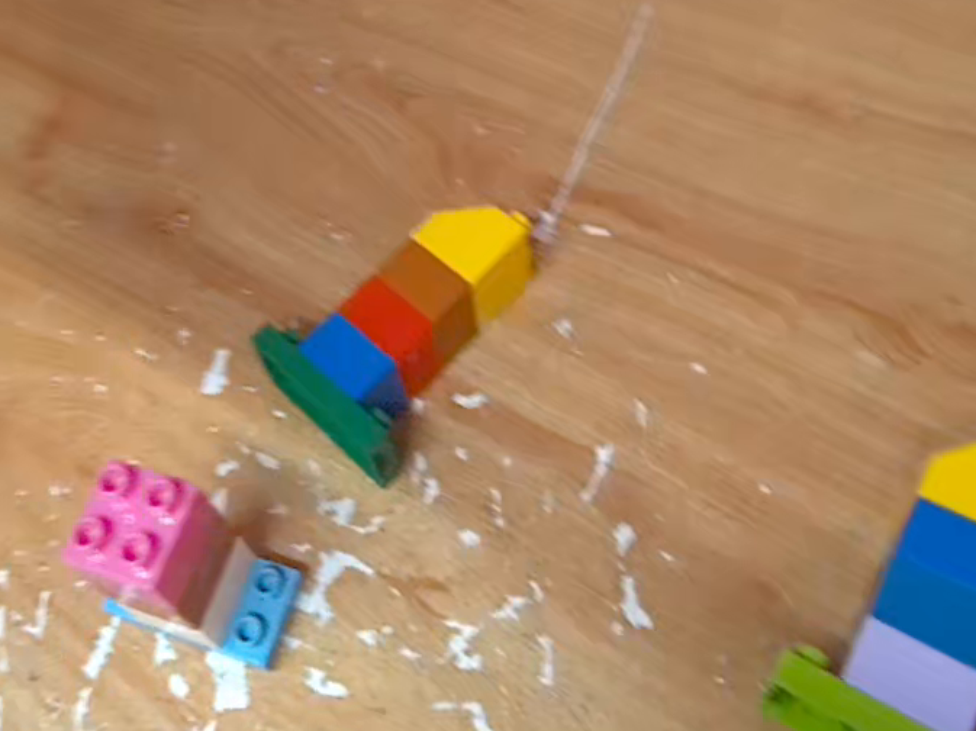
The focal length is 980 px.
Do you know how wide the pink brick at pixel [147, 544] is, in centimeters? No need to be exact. 4cm
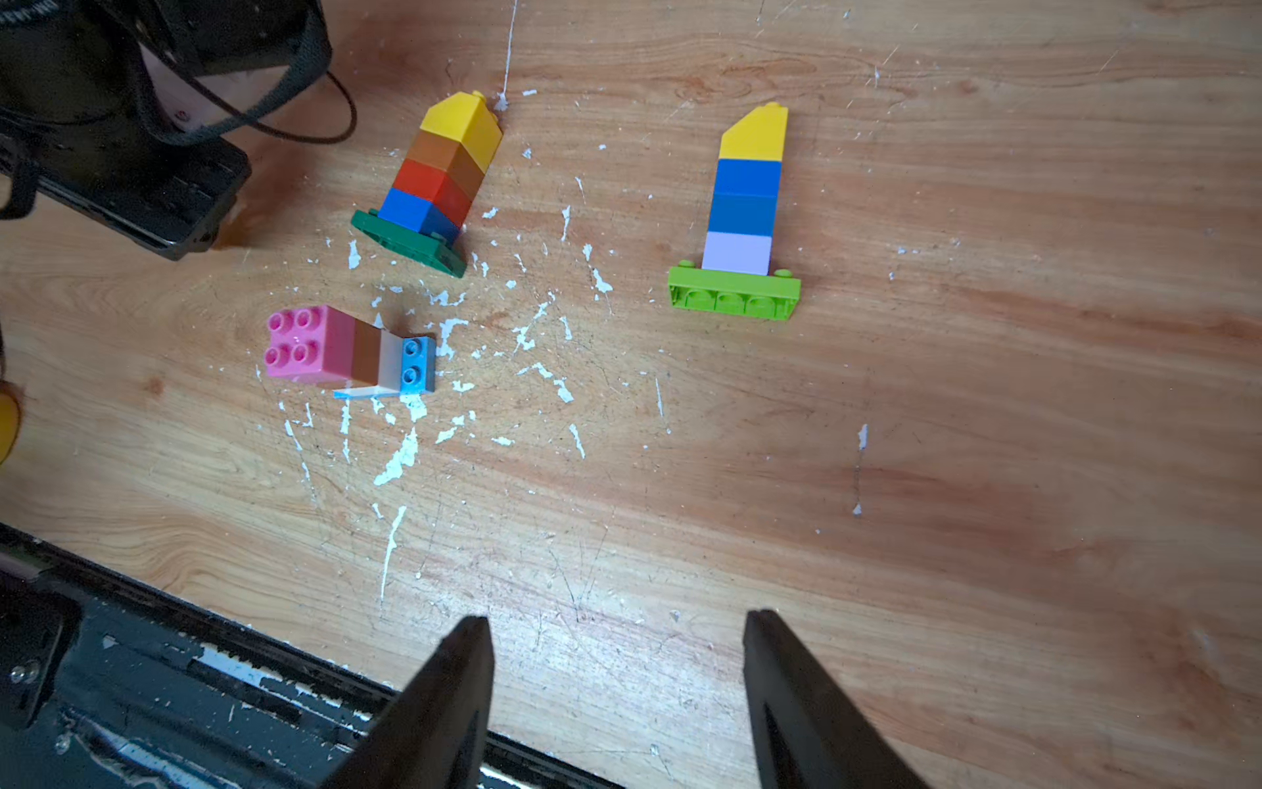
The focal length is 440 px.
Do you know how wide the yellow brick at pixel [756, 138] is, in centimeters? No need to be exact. 3cm
